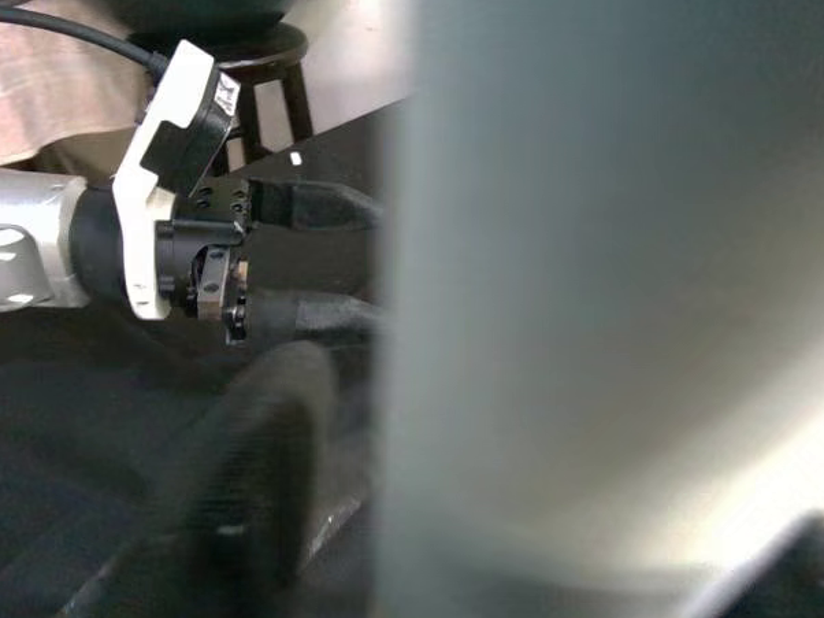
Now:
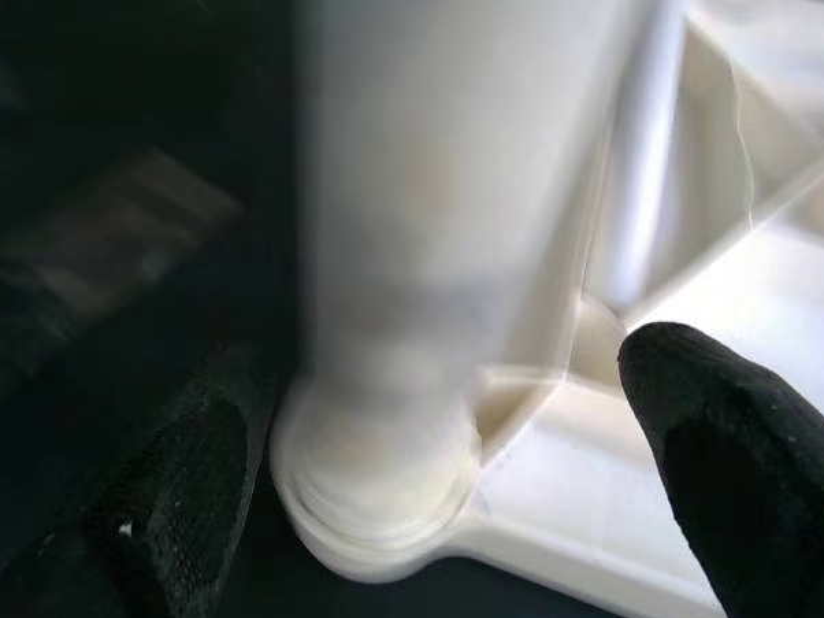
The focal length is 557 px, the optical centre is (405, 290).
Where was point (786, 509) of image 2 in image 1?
on the gripper
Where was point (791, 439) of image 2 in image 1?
on the gripper
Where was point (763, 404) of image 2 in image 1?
on the gripper
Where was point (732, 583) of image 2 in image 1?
on the gripper
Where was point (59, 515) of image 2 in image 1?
on the gripper
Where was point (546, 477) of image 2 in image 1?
out of view
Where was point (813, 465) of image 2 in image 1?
on the gripper
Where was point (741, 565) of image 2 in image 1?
on the gripper
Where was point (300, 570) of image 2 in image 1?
out of view
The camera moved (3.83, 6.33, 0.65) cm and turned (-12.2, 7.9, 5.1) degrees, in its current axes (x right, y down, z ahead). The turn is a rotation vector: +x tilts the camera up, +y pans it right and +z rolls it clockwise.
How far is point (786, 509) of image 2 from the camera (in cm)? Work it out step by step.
In image 1: it moves with the camera, so can't triangulate
Depth: about 6.4 cm
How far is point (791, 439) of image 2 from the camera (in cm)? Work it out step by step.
In image 1: it moves with the camera, so can't triangulate
Depth: about 6.4 cm
